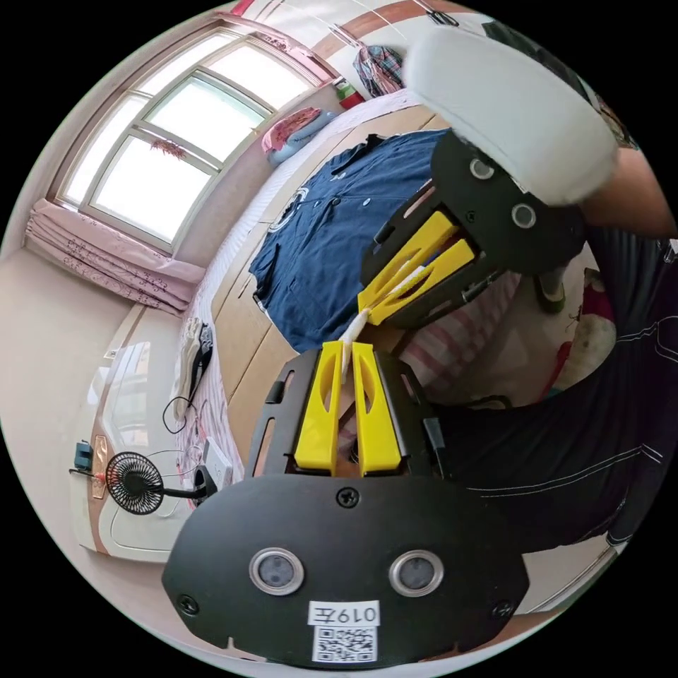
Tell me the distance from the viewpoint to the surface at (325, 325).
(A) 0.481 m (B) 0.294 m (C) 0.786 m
B
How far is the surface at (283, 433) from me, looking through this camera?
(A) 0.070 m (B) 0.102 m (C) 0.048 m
A
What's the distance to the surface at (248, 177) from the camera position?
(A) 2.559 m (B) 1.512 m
B
